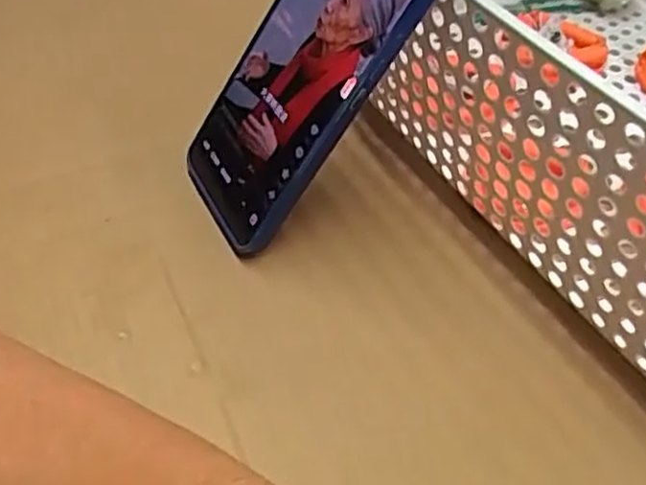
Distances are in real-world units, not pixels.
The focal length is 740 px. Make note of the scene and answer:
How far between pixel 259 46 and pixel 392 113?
94mm

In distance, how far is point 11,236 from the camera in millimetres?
356

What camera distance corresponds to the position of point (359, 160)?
0.401 meters

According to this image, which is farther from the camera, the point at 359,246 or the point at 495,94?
the point at 359,246

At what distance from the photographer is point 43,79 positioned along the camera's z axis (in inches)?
17.41

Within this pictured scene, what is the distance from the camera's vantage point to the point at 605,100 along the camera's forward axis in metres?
0.249

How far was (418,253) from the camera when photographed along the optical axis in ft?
1.184

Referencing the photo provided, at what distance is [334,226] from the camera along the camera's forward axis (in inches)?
14.68

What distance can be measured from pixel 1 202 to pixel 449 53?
0.231 meters

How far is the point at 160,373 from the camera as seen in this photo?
312 mm

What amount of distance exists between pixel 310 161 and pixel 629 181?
12.9 centimetres

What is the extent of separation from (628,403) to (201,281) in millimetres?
189

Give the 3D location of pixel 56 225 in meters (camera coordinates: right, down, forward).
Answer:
(-0.131, -0.008, 0.363)

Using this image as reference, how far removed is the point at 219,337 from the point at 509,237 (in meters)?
0.144

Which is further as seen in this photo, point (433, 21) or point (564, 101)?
point (433, 21)

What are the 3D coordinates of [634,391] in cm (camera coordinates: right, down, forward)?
(12.9, 6.1, 31.9)

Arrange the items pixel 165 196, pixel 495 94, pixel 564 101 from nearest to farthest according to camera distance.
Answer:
pixel 564 101
pixel 495 94
pixel 165 196

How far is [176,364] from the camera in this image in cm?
31.5

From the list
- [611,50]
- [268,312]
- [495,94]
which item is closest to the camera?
[495,94]

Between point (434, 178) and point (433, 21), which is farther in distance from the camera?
point (434, 178)

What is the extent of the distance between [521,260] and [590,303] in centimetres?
3.9

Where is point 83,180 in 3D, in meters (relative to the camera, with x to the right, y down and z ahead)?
(-0.126, -0.033, 0.387)

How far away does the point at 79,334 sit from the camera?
0.322 m
